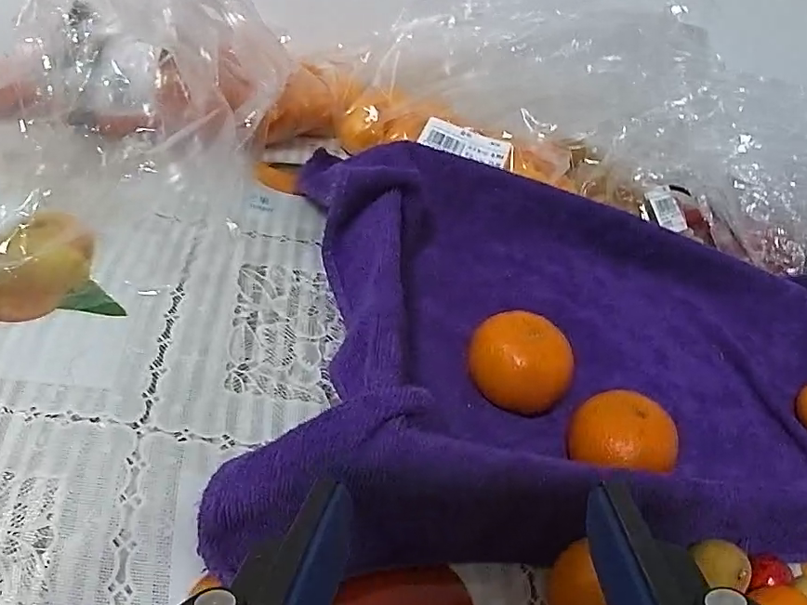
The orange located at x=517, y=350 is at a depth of 20.7 cm.
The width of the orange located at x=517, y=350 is 4.0 cm.
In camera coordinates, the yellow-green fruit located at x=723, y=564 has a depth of 17.2 cm.
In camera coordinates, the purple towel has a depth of 29.3 cm.
